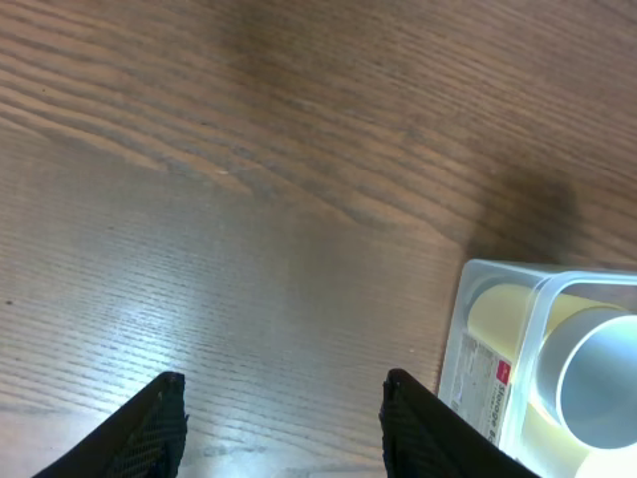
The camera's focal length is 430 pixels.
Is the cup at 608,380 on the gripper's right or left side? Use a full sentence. Relative to the gripper, the cup at 608,380 is on the right.
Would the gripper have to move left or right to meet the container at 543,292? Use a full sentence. Relative to my fingers, the container at 543,292 is on my right.
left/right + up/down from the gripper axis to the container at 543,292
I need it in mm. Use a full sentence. Aligning the claw with the container at 543,292 in gripper coordinates takes 143 millimeters to the right and 53 millimeters down.
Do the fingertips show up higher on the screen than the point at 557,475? Yes.
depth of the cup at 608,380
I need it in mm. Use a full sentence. As far as I can tell, the cup at 608,380 is 242 millimeters from the camera.
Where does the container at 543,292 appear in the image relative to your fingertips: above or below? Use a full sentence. In the image, the container at 543,292 is above the fingertips.
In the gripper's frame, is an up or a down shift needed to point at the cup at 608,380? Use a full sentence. For pointing at the cup at 608,380, the required vertical shift in gripper coordinates is down.
